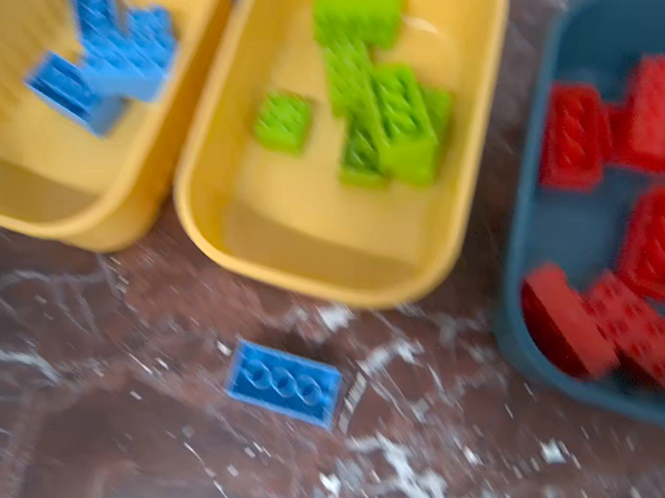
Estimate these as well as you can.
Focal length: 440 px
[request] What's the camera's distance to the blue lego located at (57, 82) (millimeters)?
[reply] 326 mm
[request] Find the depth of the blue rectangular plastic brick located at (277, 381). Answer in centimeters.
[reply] 27.0 cm
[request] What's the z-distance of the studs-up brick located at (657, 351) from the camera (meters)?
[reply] 0.261 m
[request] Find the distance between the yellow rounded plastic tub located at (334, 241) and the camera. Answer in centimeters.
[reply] 30.8 cm
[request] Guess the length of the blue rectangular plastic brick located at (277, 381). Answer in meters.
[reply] 0.067 m
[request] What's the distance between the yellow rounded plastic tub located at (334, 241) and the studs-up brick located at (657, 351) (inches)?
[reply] 8.2 in
